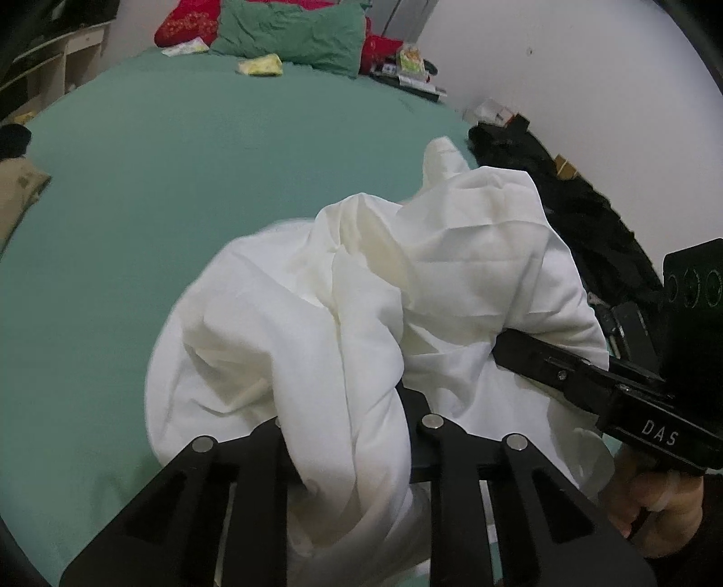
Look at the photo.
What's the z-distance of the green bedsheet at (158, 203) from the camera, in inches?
7.3 inches
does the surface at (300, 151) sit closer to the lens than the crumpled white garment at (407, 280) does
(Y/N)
N
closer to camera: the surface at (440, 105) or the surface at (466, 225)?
The surface at (466, 225)
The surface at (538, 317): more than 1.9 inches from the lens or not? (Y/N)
Y
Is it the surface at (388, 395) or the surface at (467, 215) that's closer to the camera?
The surface at (388, 395)
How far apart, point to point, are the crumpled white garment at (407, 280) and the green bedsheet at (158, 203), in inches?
8.7 inches
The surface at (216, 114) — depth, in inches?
12.5 inches
